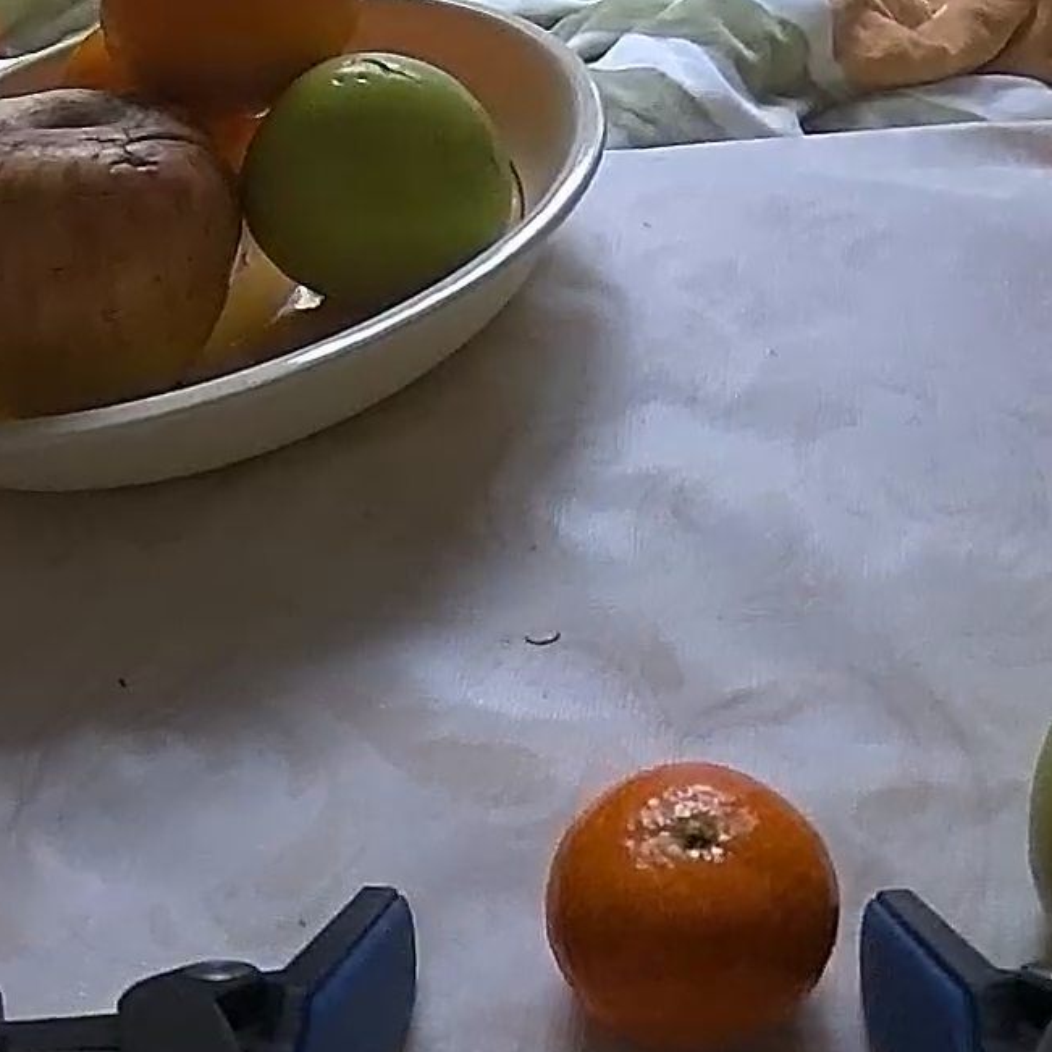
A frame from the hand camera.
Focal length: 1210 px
**Bucketing x into two bins where bin 0 is the right half, which does the orange at (689,886) fall in, column 1 or column 0?**
column 0

**Hooking the orange at (689,886) and towing it rightward across the picture would take it which way, toward the centre or away from the centre?**
away from the centre

